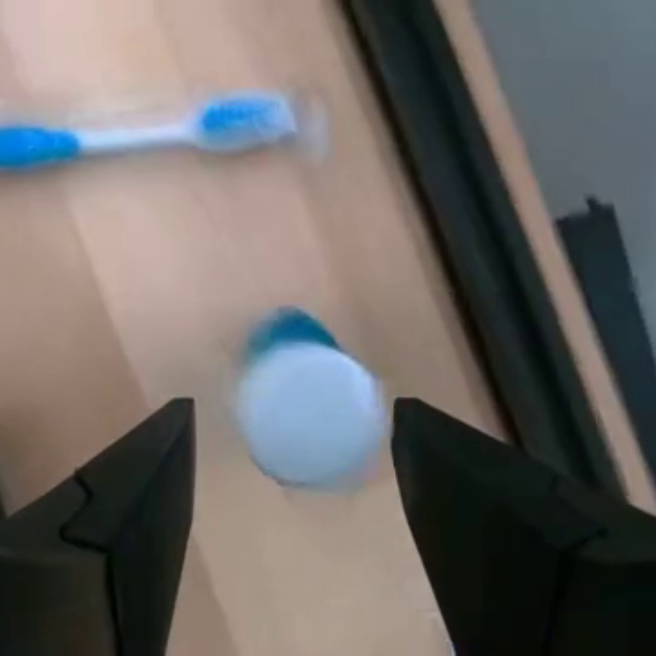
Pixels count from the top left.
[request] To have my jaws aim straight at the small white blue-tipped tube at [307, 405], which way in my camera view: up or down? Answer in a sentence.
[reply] In my own camera frame, to point at the small white blue-tipped tube at [307, 405] I have to go up.
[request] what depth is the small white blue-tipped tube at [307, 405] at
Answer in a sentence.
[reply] The small white blue-tipped tube at [307, 405] lies at roughly 3.6 inches from the camera.
